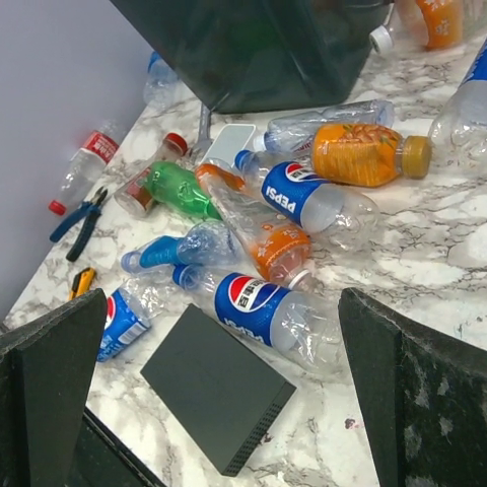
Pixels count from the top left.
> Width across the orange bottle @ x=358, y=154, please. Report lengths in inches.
approximately 2.5 inches
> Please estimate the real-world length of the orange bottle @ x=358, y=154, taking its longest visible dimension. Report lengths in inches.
approximately 4.7 inches
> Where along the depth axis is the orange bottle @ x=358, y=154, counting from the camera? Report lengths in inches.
approximately 16.1 inches
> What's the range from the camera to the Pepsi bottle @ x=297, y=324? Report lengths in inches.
approximately 13.5 inches
